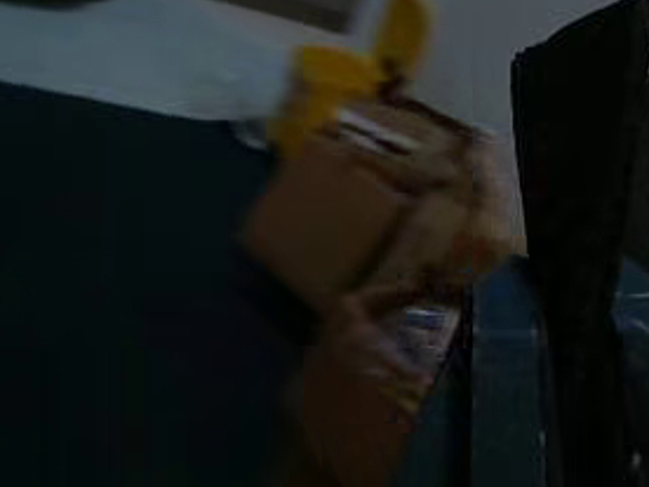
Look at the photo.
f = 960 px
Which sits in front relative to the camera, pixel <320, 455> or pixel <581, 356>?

pixel <581, 356>

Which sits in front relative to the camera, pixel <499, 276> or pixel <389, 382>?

pixel <499, 276>

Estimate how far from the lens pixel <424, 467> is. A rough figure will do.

approx. 8 centimeters

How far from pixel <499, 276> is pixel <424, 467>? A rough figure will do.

approx. 2 centimeters

